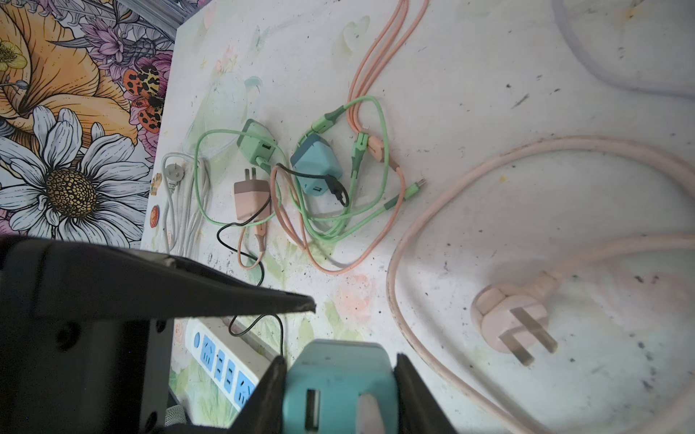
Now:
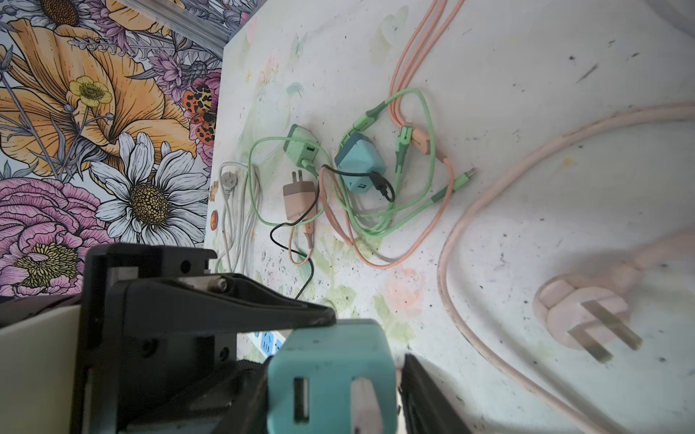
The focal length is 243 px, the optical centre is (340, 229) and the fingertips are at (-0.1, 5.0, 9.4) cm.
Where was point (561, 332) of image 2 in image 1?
[493, 337]
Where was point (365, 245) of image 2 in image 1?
[319, 250]
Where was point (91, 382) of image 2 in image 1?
out of view
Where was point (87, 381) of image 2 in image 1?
out of view
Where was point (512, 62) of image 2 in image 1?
[459, 83]
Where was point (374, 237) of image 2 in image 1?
[328, 241]
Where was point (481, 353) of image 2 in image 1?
[424, 359]
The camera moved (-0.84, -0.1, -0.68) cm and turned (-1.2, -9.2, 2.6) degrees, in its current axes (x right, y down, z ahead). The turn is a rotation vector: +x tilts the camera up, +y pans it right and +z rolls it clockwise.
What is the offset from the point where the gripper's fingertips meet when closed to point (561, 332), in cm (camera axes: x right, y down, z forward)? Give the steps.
In image 1: (493, 337)
Lens distortion: small
Without the rotation = (493, 337) rotated by (1.2, 9.2, -2.6) degrees = (558, 336)
Shift in y = 336 − 332 = 4 px, too small to triangulate
Estimated depth ≈ 13.2 cm
Right of the camera ≈ 12.1 cm
Down from the camera ≈ 5.2 cm
From the fingertips = (right, down, depth) − fingertips = (12.1, 5.2, 13.2) − (-0.1, 5.0, 9.4) = (12.2, 0.2, 3.8) cm
Between the fingers? no
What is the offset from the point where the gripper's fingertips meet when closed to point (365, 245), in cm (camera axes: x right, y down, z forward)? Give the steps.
In image 1: (319, 250)
Lens distortion: small
Without the rotation = (319, 250) rotated by (1.2, 9.2, -2.6) degrees = (359, 245)
Shift in x = 359 − 365 = -6 px, too small to triangulate
Estimated depth ≈ 26.9 cm
Right of the camera ≈ 2.8 cm
Down from the camera ≈ 1.6 cm
From the fingertips = (right, down, depth) − fingertips = (2.8, 1.6, 26.9) − (-0.1, 5.0, 9.4) = (2.9, -3.4, 17.5) cm
Between the fingers? no
